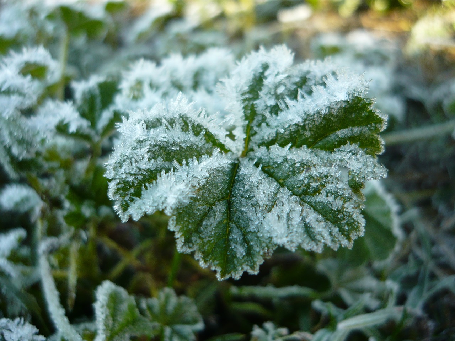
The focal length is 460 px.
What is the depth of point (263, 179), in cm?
9.2
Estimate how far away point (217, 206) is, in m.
0.090
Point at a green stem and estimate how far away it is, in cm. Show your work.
Pixel: (63, 63)
Edge pixels: (60, 100), (66, 27)
Size in pixels = sqrt((66 - 60)^2 + (100 - 27)^2) = 73 px
Physical size ≈ 2.2 cm
Distance from the camera = focal length * physical size / size in pixels = 460 * 2.2 / 73 = 13.9 cm
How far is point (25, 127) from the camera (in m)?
0.103
